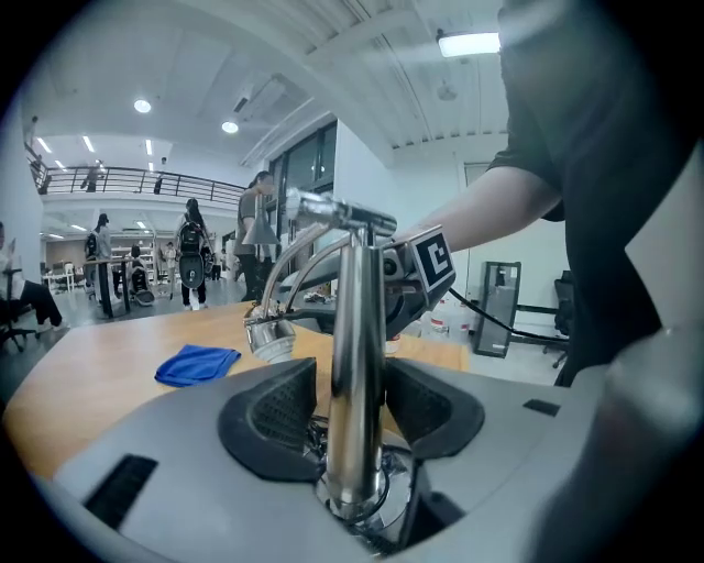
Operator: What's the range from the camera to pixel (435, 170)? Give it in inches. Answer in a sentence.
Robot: The depth of pixel (435, 170) is 83.8 in.
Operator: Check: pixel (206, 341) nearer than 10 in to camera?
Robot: no
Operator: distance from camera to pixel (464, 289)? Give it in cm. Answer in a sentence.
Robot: The estimated depth of pixel (464, 289) from the camera is 215.8 cm.
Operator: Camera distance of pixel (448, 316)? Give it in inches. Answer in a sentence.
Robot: Looking through the camera, pixel (448, 316) is about 86.3 in away.
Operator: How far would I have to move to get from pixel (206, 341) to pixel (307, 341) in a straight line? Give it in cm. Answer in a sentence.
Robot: distance from pixel (206, 341) to pixel (307, 341) is roughly 29.7 cm
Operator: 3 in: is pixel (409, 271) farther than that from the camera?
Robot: yes
